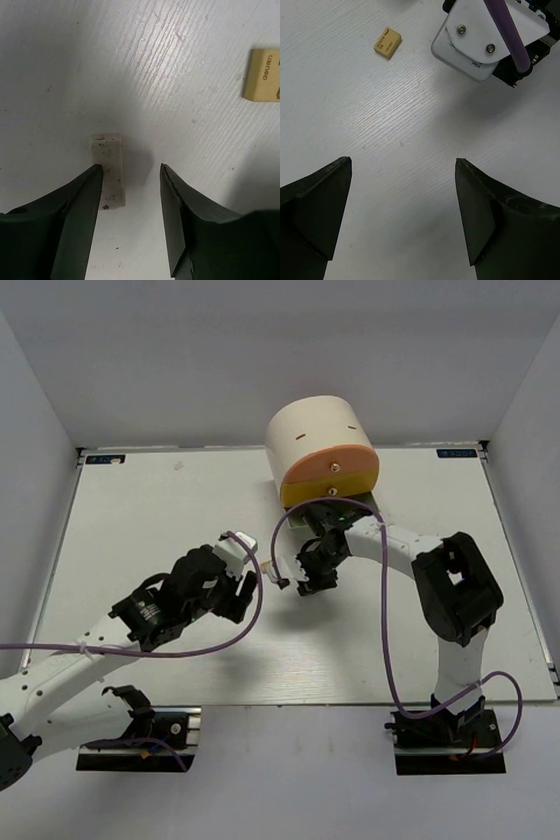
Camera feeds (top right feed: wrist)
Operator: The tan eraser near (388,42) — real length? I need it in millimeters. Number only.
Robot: 35
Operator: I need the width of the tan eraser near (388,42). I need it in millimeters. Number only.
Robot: 25
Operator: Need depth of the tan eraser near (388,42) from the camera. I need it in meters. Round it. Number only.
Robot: 0.30
